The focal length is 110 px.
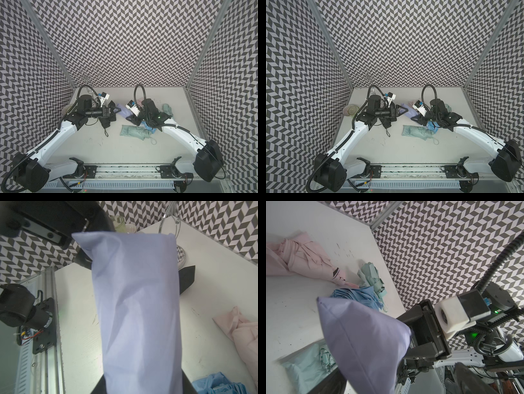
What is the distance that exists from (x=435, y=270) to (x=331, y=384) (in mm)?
716

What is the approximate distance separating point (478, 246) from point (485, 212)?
13.5 centimetres

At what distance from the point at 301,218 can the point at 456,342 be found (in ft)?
3.124

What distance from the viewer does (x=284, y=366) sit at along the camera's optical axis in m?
0.208

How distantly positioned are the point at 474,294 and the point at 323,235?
0.494 meters

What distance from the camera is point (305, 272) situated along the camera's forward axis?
0.956 ft

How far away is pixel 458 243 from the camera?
0.604m

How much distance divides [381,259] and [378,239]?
7.17 inches

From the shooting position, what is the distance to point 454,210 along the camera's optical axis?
57.9 centimetres

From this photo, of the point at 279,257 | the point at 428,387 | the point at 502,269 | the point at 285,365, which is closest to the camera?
the point at 285,365

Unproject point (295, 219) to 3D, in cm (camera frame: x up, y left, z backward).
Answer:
(22.0, 30.3, -34.5)

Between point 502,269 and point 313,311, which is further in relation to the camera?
point 502,269

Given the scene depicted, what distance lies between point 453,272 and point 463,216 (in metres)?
0.258

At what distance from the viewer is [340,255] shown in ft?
1.438

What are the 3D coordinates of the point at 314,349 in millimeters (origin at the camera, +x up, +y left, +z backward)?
(-119, 196, -257)

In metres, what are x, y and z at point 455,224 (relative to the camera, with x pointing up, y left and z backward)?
(0.358, -0.316, -0.593)

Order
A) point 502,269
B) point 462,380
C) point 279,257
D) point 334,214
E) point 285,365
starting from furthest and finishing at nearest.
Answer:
point 502,269 > point 334,214 > point 279,257 > point 285,365 > point 462,380

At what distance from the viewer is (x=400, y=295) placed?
0.819 m

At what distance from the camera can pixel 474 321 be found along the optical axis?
0.379 feet

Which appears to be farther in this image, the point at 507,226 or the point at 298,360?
the point at 507,226

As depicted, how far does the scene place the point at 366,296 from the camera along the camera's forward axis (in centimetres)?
36.4

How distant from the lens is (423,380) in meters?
0.617

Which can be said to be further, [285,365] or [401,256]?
[401,256]
